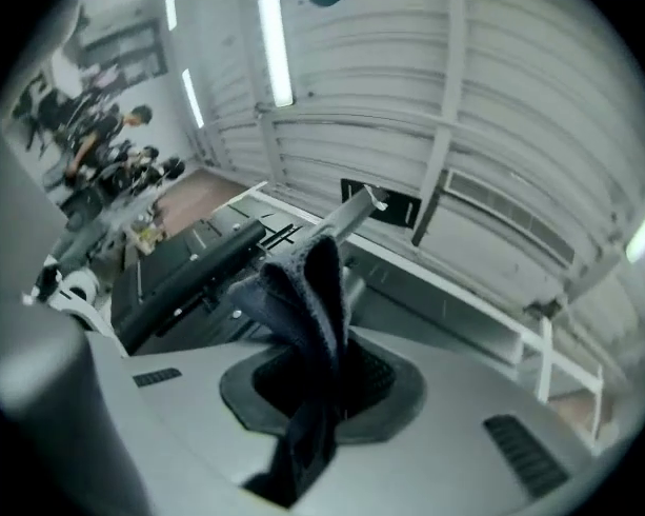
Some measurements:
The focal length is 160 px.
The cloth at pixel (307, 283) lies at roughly 75 millimetres from the camera.
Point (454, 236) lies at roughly 1058 millimetres from the camera.
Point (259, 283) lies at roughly 85 millimetres from the camera.
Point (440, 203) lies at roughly 990 millimetres from the camera.
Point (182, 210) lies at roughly 2372 millimetres from the camera.
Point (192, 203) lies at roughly 2458 millimetres from the camera.
